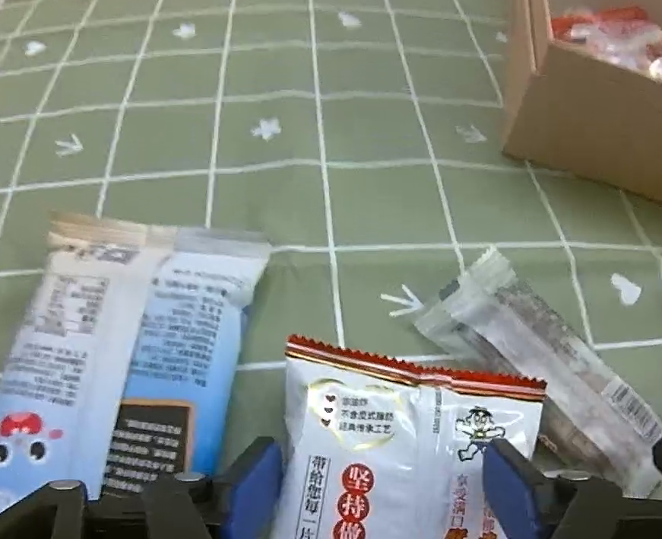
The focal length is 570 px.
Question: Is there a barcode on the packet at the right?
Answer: Yes, a barcode is printed on the packet at the right.

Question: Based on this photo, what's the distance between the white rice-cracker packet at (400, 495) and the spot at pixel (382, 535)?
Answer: 1.3 cm

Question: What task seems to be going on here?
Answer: The gripper seems to be picking up snack packets, perhaps to put them in the cardboard box.

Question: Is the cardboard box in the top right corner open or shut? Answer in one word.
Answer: Open

